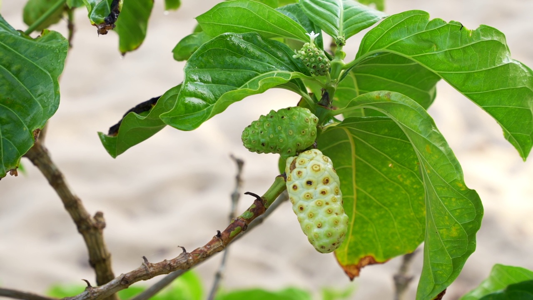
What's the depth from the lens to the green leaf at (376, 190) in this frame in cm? 76.9 centimetres or so.
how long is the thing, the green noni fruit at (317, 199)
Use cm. 8.0 centimetres, roughly.
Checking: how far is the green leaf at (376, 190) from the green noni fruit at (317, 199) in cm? Looks like 14.1 centimetres.
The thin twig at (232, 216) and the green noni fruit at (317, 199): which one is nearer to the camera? The green noni fruit sits closer.
